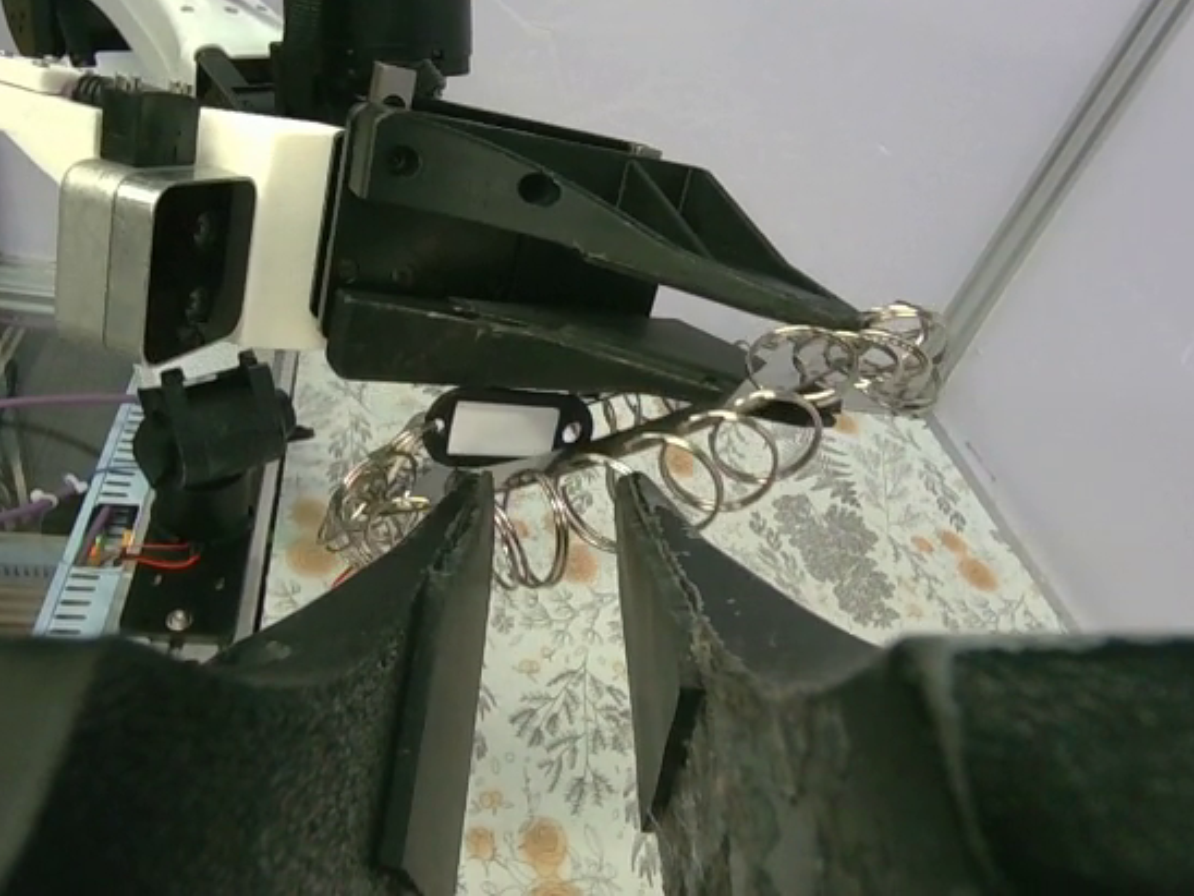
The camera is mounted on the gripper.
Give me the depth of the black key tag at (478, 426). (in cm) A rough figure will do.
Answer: I'd say 22 cm.
